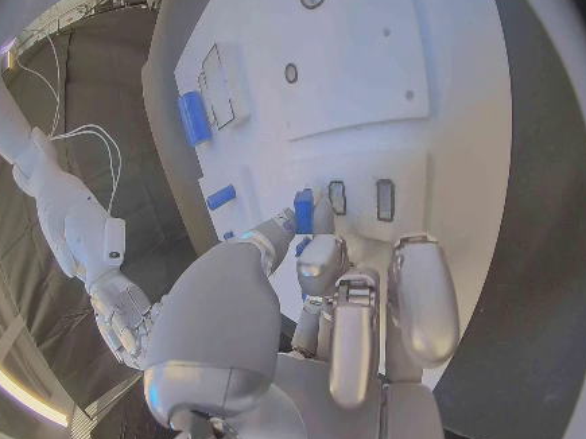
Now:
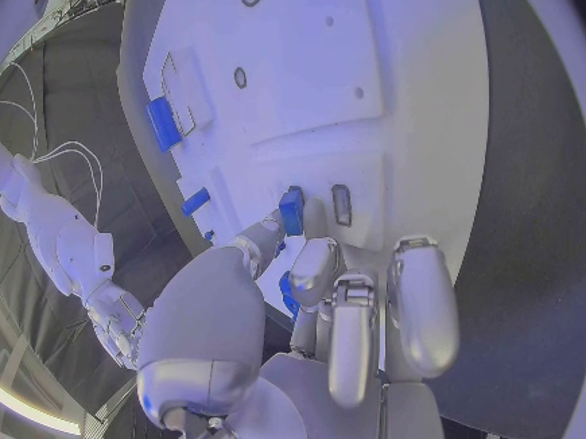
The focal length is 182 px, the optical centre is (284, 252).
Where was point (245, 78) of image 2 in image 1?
[297, 74]
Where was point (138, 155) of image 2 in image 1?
[154, 157]
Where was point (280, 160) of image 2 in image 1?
[323, 156]
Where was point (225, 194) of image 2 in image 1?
[253, 193]
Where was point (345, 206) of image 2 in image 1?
[388, 201]
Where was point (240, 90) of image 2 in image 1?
[289, 85]
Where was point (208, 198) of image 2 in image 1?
[233, 196]
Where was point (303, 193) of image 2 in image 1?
[345, 187]
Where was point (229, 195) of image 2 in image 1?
[257, 195]
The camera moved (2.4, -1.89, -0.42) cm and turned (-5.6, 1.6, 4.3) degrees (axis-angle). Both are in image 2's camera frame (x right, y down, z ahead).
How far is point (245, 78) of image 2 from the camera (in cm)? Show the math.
Same point in image 1: (297, 74)
Lens distortion: too large to triangulate
Estimated depth ≈ 10.4 cm
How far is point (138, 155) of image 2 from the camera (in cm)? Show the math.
Same point in image 1: (154, 157)
Lens distortion: too large to triangulate
Estimated depth ≈ 77.0 cm
